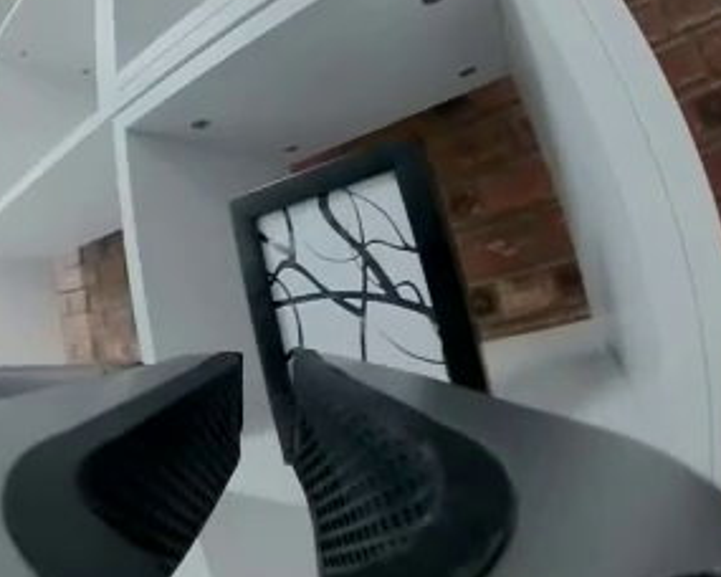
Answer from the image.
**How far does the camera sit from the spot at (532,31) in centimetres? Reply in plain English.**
14.8 cm from the camera.

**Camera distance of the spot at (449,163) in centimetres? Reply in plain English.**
Close to 43.2 cm.

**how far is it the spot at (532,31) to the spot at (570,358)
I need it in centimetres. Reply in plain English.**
Looks like 22.6 cm.

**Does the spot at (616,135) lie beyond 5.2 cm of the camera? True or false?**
true

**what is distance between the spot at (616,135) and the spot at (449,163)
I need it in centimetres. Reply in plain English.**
Best guess: 32.6 cm.

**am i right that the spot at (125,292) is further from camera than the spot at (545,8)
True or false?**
true

